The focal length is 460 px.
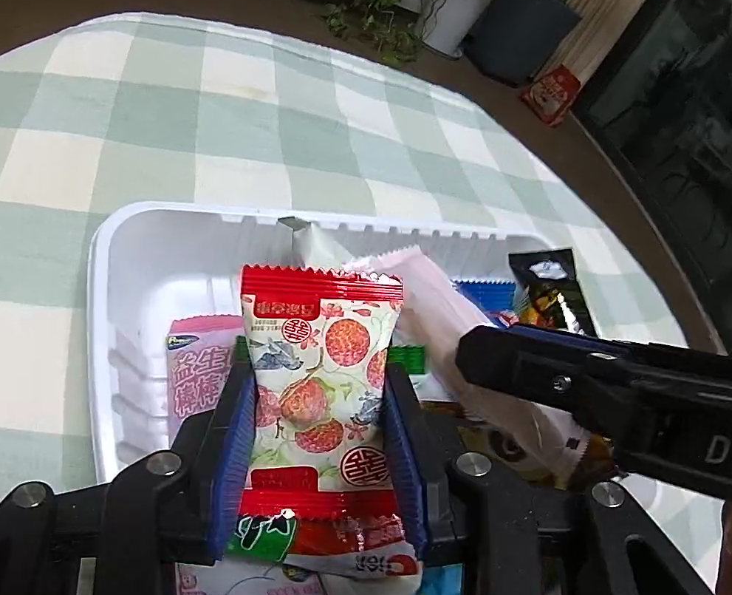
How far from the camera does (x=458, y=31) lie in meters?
1.834

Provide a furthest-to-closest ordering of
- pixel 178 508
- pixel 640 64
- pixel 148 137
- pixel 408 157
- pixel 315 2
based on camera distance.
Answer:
pixel 640 64 → pixel 315 2 → pixel 408 157 → pixel 148 137 → pixel 178 508

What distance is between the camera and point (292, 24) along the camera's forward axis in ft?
4.794

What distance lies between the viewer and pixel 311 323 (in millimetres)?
113

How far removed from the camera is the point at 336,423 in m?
0.111

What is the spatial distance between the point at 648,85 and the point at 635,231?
108.2cm

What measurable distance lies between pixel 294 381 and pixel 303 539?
0.049 m

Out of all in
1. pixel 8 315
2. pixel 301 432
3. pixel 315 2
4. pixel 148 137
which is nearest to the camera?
pixel 301 432

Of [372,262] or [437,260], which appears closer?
[372,262]

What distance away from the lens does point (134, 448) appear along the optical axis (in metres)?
0.120

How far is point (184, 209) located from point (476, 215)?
0.219m

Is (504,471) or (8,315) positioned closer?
(504,471)

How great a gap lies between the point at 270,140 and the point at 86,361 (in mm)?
173

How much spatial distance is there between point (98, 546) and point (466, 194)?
12.76 inches

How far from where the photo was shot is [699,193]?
6.586 ft

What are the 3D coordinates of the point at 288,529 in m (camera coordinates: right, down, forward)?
(-0.020, 0.066, 0.115)

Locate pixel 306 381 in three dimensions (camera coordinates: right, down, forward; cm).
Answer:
(-1.5, 2.1, 11.1)

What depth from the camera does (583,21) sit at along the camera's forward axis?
6.245ft

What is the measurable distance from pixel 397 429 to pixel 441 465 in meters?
0.016

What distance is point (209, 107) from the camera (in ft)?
0.824

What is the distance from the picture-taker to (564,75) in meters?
1.910

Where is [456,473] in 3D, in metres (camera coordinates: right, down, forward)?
(0.017, 0.033, 0.079)

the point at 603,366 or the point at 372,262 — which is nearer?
the point at 603,366
